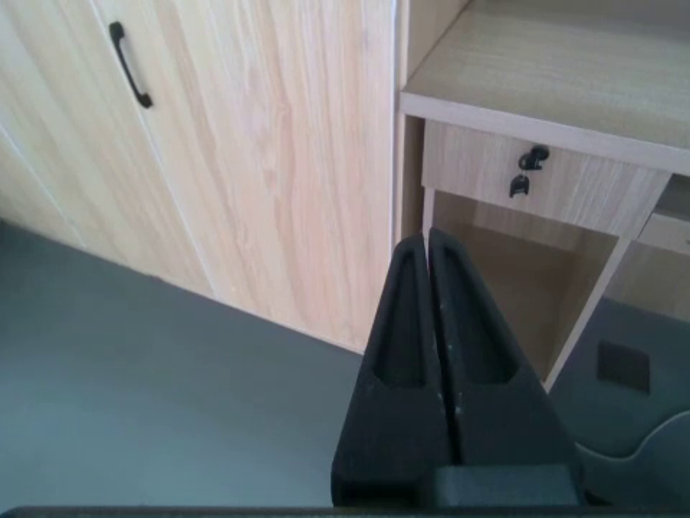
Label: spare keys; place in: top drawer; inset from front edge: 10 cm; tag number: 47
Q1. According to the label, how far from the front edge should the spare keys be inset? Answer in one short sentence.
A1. The spare keys should be inset 10 cm from the front edge.

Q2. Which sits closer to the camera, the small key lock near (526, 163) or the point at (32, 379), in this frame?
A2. small key lock near (526, 163)

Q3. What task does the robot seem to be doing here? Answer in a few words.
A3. Approaching a desk drawer

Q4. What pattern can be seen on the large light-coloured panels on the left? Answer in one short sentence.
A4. They have a streaky wood grain pattern.

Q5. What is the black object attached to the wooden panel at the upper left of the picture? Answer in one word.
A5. Handle

